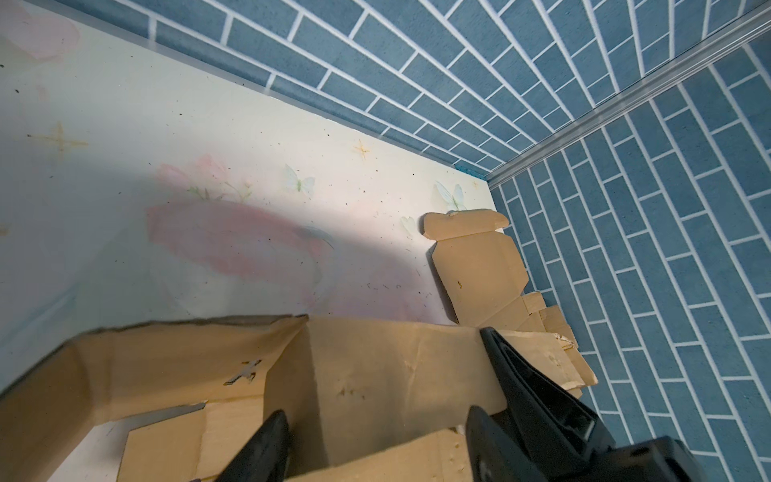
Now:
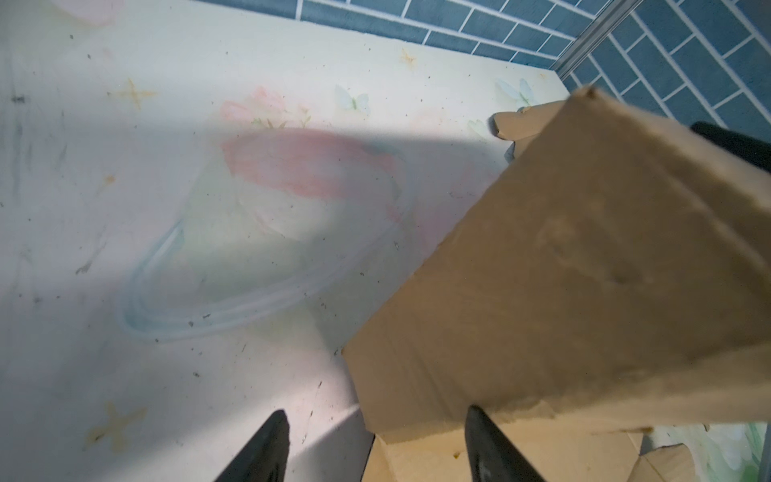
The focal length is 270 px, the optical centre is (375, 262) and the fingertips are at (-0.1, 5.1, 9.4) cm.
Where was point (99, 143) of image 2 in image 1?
[0, 189]
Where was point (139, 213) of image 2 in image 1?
[27, 274]
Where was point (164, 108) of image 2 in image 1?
[92, 161]
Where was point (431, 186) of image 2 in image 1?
[351, 275]
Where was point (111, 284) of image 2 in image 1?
out of view
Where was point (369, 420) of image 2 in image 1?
out of view
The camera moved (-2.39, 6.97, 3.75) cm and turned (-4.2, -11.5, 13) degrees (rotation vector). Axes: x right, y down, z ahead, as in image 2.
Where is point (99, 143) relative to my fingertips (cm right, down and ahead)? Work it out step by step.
Match in image 1: (0, 189)
Lens distortion: small
With the camera's turn undone = (0, 189) rotated by (4.2, 11.5, -13) degrees = (116, 250)
Parallax in y = 250 - 143 = 107 px
Pixels from centre = 250 - 262 = -12 px
Depth = (focal length * move down - pixels from centre * move ahead) / parallax = (270 * 6.97 - (-12) * 3.75) / 107 = (1881.9 - (-45)) / 107 = 1926.9 / 107 = 18.0 cm
Right of the camera ≈ -18.3 cm
Down from the camera ≈ -7.5 cm
Offset = (right, down, depth) - fingertips = (-18.3, -7.5, 18.0) - (-0.1, 5.1, 9.4) = (-18.2, -12.6, 8.6) cm
Between the fingers? no
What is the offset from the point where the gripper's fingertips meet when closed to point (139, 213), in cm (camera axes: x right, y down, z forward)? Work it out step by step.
Match in image 1: (27, 274)
Lens distortion: small
With the camera's turn undone = (27, 274) rotated by (4.2, 11.5, -13) degrees = (151, 311)
Parallax in y = 311 - 213 = 98 px
Pixels from centre = 311 - 262 = 49 px
Depth = (focal length * move down - pixels from centre * move ahead) / parallax = (270 * 6.97 - 49 * 3.75) / 98 = (1881.9 - 183.75) / 98 = 1698.15 / 98 = 17.3 cm
Right of the camera ≈ -15.0 cm
Down from the camera ≈ -3.0 cm
Offset = (right, down, depth) - fingertips = (-15.0, -3.0, 17.3) - (-0.1, 5.1, 9.4) = (-14.9, -8.1, 7.9) cm
Between the fingers? no
